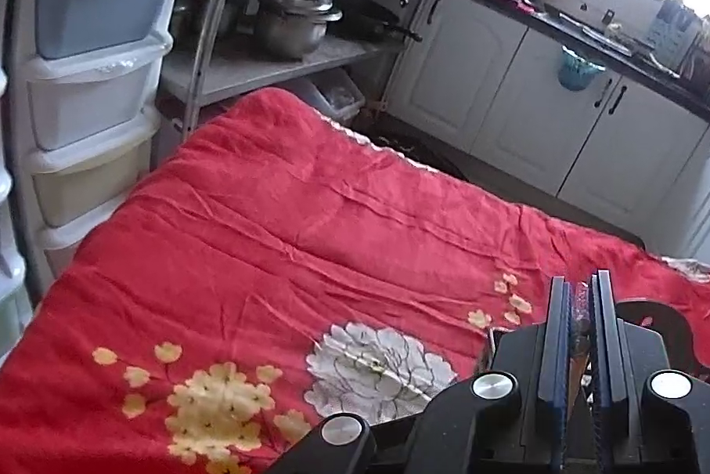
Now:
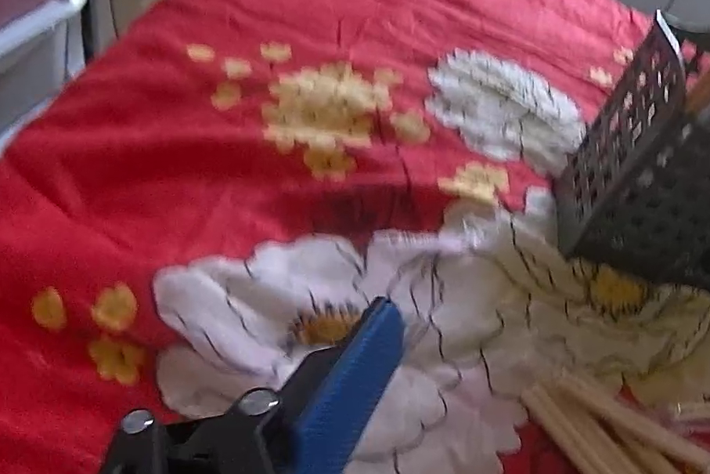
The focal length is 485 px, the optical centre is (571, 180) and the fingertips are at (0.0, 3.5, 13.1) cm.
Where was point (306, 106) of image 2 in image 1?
[201, 414]
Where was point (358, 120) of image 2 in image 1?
[247, 424]
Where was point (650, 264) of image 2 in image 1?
out of view
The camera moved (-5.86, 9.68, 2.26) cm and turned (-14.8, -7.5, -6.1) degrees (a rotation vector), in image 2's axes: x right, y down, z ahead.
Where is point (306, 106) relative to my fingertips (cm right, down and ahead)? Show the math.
In image 1: (201, 414)
Lens distortion: too large to triangulate
Estimated depth ≈ 22.5 cm
Right of the camera ≈ -13.9 cm
Down from the camera ≈ -3.9 cm
Offset = (right, down, depth) − fingertips = (-13.9, -3.9, 22.5) − (0.0, 3.5, 13.1) = (-13.9, -7.4, 9.4) cm
Would closing now pinch that exact spot? no
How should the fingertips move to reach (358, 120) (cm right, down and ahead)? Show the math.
In image 1: (247, 424)
Lens distortion: too large to triangulate
Estimated depth ≈ 24.3 cm
Right of the camera ≈ -11.5 cm
Down from the camera ≈ -3.2 cm
Offset = (right, down, depth) − fingertips = (-11.5, -3.2, 24.3) − (0.0, 3.5, 13.1) = (-11.5, -6.7, 11.2) cm
Would closing now pinch that exact spot? no
